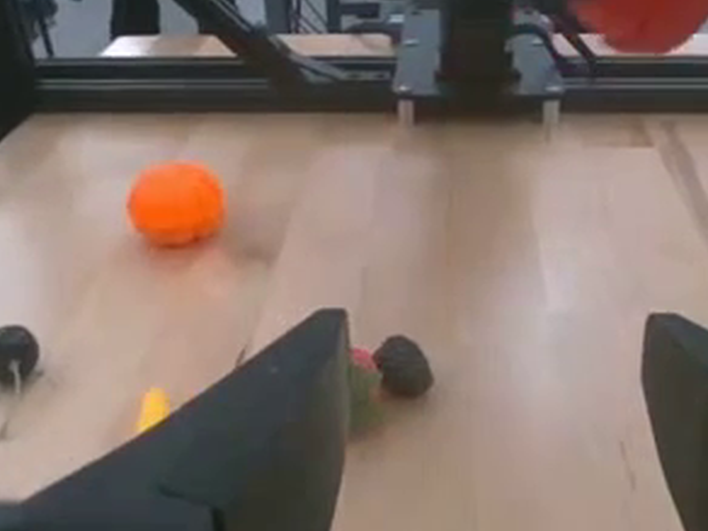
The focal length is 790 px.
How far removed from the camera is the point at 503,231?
0.45m

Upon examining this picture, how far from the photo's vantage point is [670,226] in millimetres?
441

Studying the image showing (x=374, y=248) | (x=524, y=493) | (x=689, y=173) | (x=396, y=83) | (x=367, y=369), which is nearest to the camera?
(x=524, y=493)

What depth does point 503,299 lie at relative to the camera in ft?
1.29

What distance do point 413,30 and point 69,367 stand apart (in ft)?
1.42

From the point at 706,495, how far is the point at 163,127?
55.4cm

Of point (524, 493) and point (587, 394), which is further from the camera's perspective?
point (587, 394)

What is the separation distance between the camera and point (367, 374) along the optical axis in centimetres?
31.2

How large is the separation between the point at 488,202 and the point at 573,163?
0.08 m

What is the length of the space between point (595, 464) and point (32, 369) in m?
0.25

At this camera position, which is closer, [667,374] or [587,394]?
[667,374]

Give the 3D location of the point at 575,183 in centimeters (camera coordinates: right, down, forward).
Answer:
(14.2, -5.3, 49.1)

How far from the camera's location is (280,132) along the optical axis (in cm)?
57.7

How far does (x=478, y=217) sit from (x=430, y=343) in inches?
4.80

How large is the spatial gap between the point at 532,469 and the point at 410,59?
0.40 meters

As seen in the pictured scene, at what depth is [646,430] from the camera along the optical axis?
314mm

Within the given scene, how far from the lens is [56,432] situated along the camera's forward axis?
33.5 cm

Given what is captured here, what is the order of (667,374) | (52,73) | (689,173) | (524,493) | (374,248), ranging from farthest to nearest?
1. (52,73)
2. (689,173)
3. (374,248)
4. (524,493)
5. (667,374)

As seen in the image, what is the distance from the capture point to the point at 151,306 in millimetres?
405

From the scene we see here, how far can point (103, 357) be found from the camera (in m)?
0.37

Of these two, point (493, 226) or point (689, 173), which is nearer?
point (493, 226)

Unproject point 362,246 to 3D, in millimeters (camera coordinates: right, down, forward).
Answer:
(6, -11, 442)

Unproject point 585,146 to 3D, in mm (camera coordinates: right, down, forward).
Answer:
(162, -83, 534)
